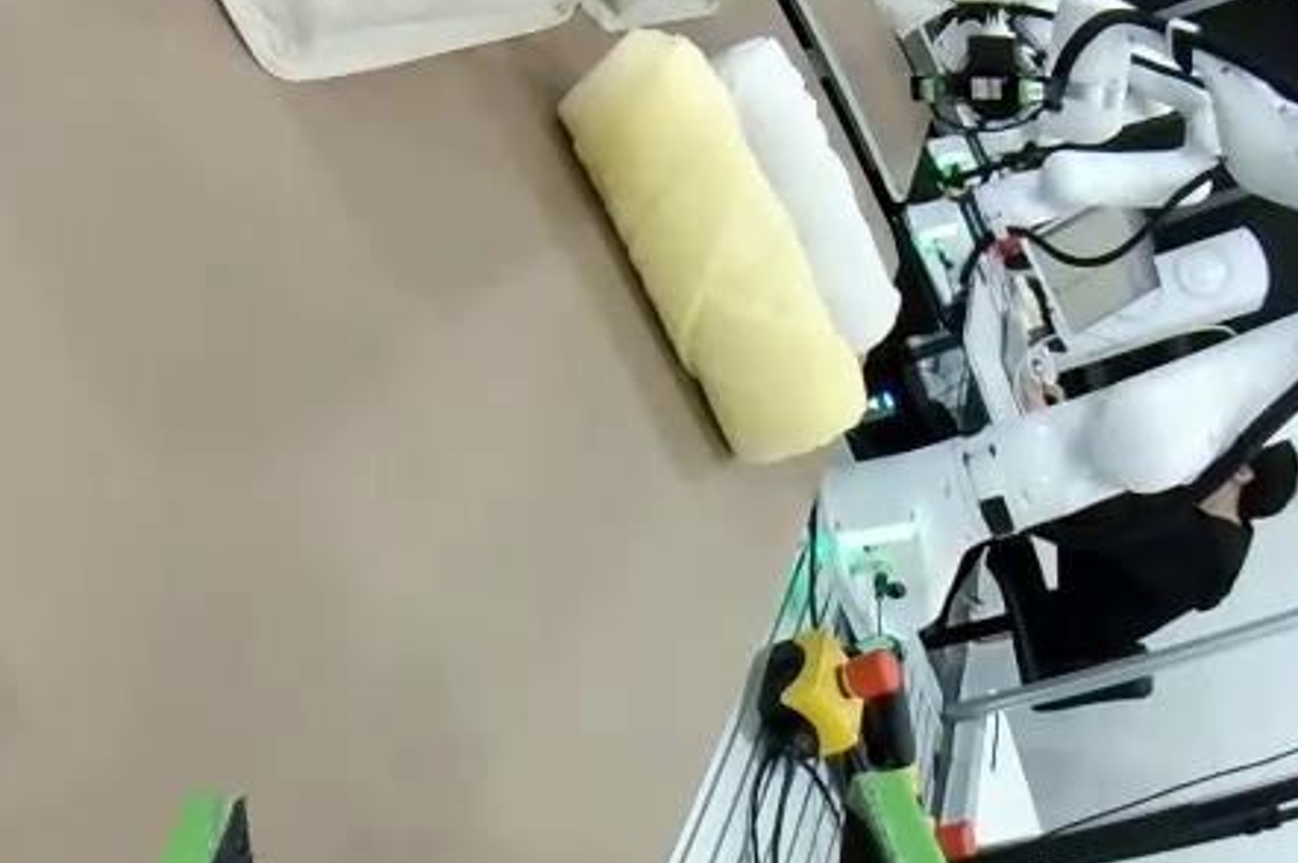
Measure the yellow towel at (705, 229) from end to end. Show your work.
Actual size ≈ 21.9 cm
Edge pixels: (614, 48), (815, 449)
Apparent size = √((815 - 614)² + (449 - 48)²) = 449 px
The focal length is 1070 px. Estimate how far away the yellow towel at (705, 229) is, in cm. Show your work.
Depth = focal length · actual size / apparent size = 1070 · 21.9 / 449 = 52.2 cm
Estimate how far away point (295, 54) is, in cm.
33.9
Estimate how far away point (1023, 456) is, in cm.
96.5
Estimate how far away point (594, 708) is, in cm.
38.9
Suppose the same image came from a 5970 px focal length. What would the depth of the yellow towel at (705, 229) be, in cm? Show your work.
Depth = focal length · actual size / apparent size = 5970 · 21.9 / 449 = 291.2 cm
